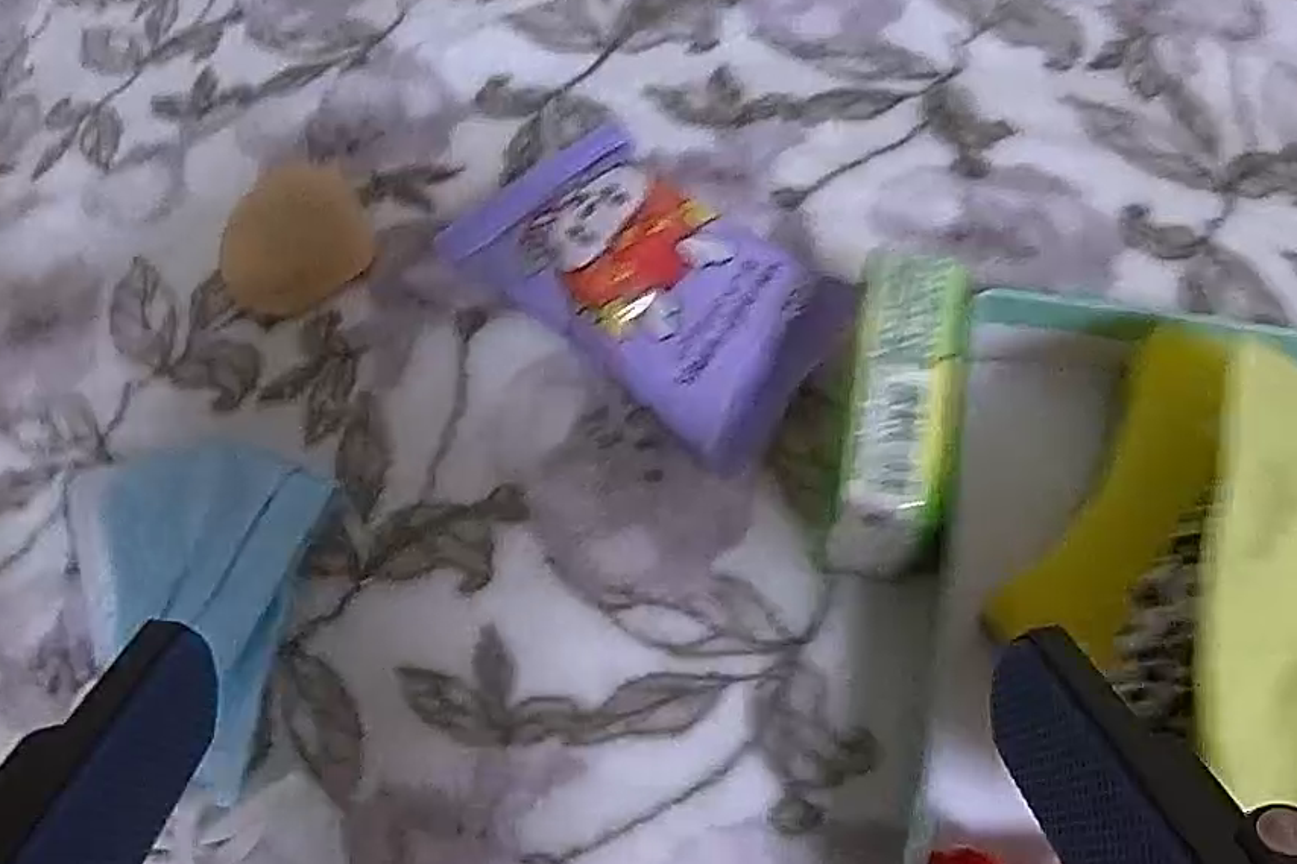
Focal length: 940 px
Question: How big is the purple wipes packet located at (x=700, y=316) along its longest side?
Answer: 9.3 centimeters

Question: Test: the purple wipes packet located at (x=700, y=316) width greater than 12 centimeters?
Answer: no

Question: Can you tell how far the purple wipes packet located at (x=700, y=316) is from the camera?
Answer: 23.5 centimeters

